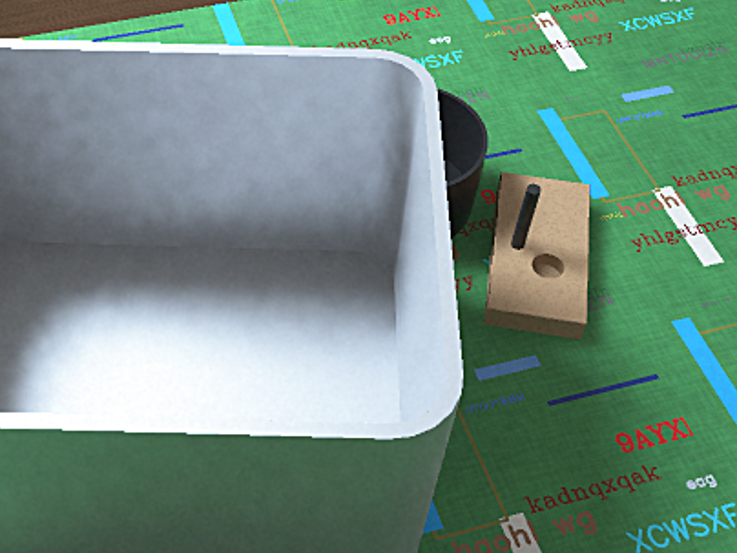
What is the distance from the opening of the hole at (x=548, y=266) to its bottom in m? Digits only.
0.009
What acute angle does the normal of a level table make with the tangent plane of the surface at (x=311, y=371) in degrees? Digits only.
90
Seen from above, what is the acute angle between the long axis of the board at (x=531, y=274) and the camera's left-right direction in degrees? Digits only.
82
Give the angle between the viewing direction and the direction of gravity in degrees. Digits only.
40
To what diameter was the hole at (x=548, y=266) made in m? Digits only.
0.018
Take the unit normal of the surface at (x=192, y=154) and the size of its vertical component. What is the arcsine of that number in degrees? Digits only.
0
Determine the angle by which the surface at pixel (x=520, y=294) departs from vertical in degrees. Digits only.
90
